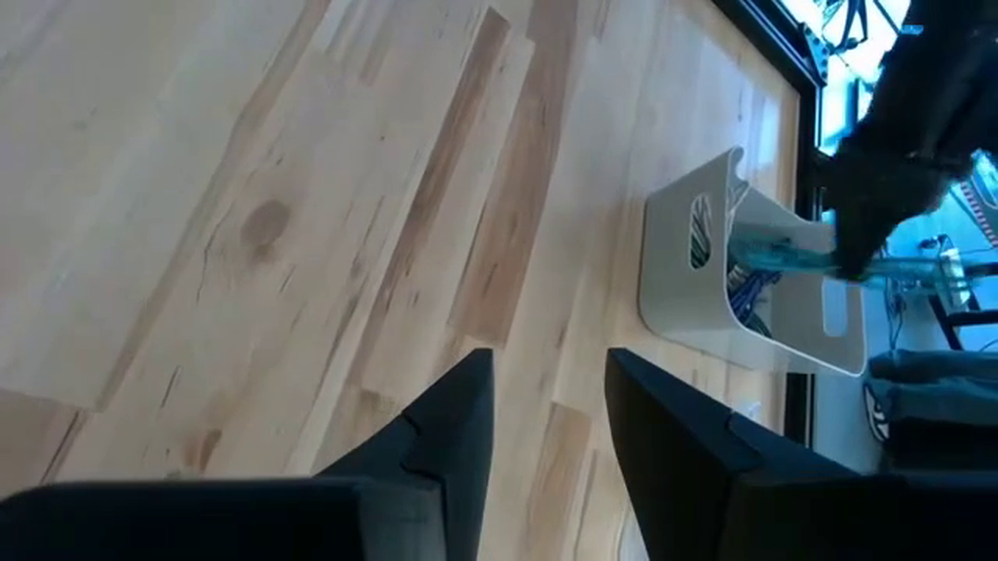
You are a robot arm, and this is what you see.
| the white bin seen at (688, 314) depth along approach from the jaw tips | 22.9 centimetres |
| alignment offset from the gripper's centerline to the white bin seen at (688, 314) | 11.6 centimetres to the right / 9.0 centimetres down |
